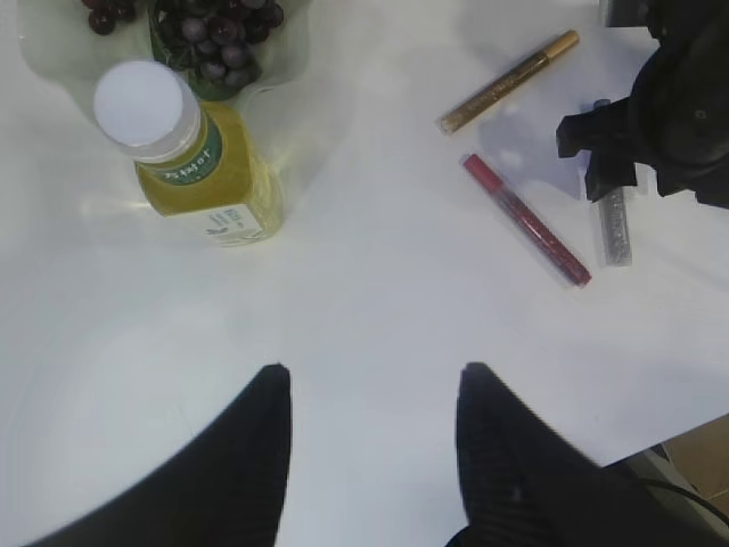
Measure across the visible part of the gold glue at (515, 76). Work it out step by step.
Physical size ≈ 13.2 cm
Edge pixels: (442, 129), (578, 33)
Size in the image = √((578 − 442)² + (129 − 33)²) = 166 px
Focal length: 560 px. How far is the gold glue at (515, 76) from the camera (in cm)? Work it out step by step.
Depth = focal length × physical size / size in the image = 560 × 13.2 / 166 = 44.5 cm
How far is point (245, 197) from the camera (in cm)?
31.0
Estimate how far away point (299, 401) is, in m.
0.419
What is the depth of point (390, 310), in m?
0.428
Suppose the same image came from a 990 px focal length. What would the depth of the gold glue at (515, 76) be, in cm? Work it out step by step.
Depth = focal length × physical size / size in the image = 990 × 13.2 / 166 = 78.7 cm
